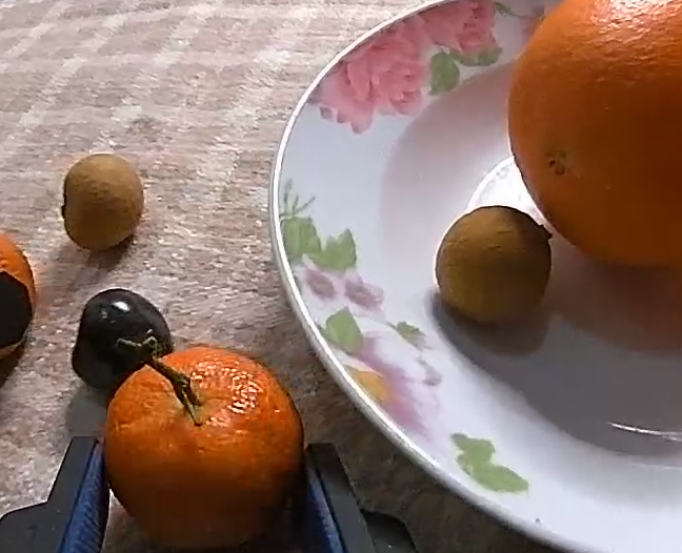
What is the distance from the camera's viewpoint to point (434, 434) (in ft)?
0.342

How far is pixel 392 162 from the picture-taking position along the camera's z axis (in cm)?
16.5

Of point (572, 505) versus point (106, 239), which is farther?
point (106, 239)

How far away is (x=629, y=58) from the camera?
0.112 m

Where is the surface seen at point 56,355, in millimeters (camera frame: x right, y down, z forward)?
(-75, 21, 160)

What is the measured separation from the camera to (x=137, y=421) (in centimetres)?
10.4

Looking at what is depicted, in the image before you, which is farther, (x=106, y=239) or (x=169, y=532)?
(x=106, y=239)

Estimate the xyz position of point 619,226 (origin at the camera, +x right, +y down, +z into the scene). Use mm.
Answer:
(57, -10, 123)

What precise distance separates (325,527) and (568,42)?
10.1cm

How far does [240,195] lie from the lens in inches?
7.62

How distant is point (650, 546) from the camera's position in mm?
87

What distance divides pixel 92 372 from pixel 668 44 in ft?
0.477

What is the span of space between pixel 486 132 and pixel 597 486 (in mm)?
108

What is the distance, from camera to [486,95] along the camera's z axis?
184mm

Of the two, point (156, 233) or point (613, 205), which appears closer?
point (613, 205)

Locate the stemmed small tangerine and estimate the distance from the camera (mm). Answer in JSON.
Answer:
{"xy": [204, 444], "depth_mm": 101}

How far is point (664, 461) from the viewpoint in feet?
0.368

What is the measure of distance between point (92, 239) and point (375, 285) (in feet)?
0.293
